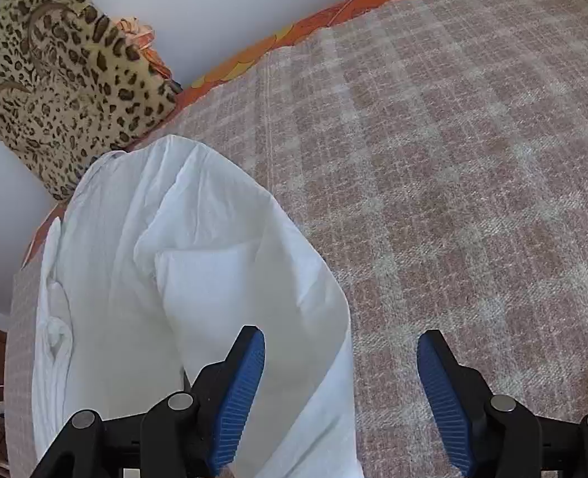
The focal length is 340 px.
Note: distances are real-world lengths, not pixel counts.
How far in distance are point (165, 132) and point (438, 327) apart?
0.38 meters

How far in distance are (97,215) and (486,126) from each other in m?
0.42

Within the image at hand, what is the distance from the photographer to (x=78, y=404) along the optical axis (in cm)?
28.7

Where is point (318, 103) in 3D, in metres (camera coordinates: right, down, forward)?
(0.018, -0.111, 0.267)

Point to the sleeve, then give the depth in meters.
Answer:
(269,320), 0.194 meters

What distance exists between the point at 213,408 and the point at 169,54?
0.51 m

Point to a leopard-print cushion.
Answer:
(57, 69)

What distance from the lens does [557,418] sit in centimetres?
10.6

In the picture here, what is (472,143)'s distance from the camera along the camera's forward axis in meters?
0.18

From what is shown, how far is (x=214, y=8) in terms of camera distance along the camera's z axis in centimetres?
38.9

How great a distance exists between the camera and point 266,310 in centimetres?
19.7

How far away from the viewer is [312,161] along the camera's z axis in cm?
24.3

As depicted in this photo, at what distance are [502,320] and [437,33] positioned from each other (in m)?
0.23

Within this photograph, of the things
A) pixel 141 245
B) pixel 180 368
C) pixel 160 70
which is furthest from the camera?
pixel 160 70

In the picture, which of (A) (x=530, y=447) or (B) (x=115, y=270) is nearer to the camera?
(A) (x=530, y=447)

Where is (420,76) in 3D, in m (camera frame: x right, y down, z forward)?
(0.090, -0.122, 0.224)

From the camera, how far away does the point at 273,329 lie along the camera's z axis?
191 mm

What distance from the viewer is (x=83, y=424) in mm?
66

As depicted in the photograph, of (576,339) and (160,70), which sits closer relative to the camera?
(576,339)
